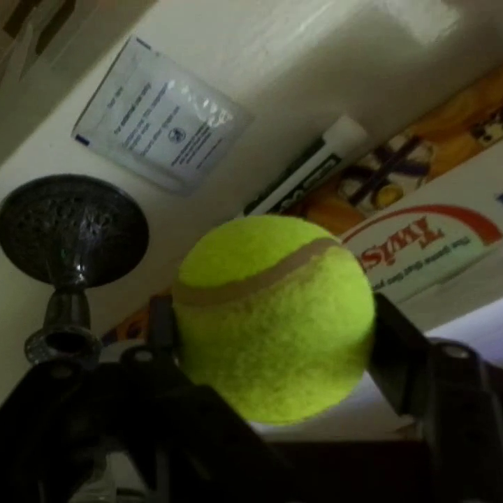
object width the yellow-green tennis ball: 0.05 m.
